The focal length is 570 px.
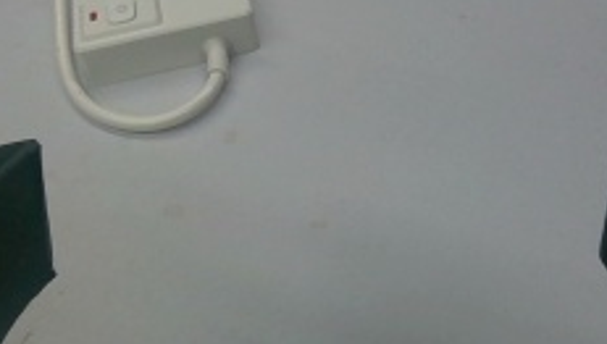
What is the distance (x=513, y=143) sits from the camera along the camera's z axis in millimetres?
245

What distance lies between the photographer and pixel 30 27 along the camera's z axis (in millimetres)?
298

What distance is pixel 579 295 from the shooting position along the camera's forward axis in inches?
8.17

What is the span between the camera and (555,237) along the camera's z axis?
220 millimetres

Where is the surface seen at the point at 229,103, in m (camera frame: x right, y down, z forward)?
(-0.034, -0.032, 0.262)

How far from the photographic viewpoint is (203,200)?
23.3 centimetres

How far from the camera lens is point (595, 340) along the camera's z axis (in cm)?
19.9

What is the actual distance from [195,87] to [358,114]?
78 mm

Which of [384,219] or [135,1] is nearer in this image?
[384,219]

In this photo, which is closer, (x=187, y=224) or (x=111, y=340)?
(x=111, y=340)

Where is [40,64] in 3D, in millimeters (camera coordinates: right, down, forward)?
(-135, -55, 282)

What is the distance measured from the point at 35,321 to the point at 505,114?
207 mm

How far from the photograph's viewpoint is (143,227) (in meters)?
0.227

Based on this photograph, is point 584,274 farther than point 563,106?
No

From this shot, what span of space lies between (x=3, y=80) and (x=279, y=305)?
0.183 meters

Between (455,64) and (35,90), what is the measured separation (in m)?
0.204

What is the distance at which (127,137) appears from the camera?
0.829ft

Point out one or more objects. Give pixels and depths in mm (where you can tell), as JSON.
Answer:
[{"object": "switch", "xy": [122, 9], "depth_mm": 263}, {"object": "cord", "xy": [140, 124]}]
